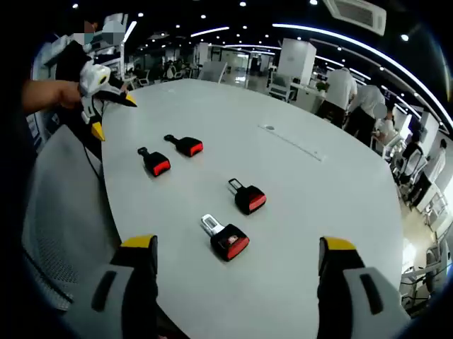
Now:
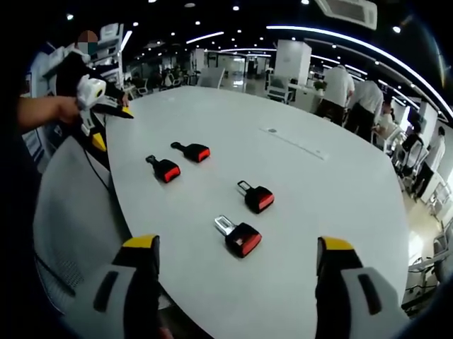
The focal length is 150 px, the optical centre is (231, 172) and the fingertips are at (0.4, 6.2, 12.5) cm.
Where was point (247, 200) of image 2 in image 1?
[237, 200]
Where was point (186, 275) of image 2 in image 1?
[170, 276]
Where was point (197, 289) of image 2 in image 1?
[180, 291]
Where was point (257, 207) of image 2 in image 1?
[247, 208]
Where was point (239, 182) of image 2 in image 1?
[230, 180]
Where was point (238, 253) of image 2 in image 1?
[224, 257]
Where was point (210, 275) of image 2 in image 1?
[194, 278]
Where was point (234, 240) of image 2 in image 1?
[219, 242]
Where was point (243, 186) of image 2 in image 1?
[234, 184]
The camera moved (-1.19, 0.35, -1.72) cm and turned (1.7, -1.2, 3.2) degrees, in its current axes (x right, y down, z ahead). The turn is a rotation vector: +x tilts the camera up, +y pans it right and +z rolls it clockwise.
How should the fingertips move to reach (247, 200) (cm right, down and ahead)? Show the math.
Same point in image 1: (237, 200)
Lens distortion: small
Without the rotation = (237, 200) rotated by (-1.7, 1.2, -3.2) degrees = (242, 204)
Parallax in x = 242 - 247 = -5 px, too small to triangulate
Depth ≈ 30.2 cm
Right of the camera = (x - centre x) × depth / focal length = (247 - 231) × 30.2 / 150 = 3.2 cm
Down from the camera = (y - centre y) × depth / focal length = (200 - 172) × 30.2 / 150 = 5.6 cm
Offset = (right, down, depth) - fingertips = (3.2, 5.6, 30.2) - (0.4, 6.2, 12.5) = (2.8, -0.6, 17.7) cm
Would closing now pinch that exact spot? no
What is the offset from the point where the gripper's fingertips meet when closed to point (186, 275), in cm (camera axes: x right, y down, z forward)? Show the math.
Same point in image 1: (170, 276)
Lens distortion: too large to triangulate
Depth ≈ 19.0 cm
Right of the camera ≈ -7.2 cm
Down from the camera ≈ 16.5 cm
Offset = (right, down, depth) - fingertips = (-7.2, 16.5, 19.0) - (0.4, 6.2, 12.5) = (-7.6, 10.3, 6.5) cm
Would closing now pinch that exact spot? no
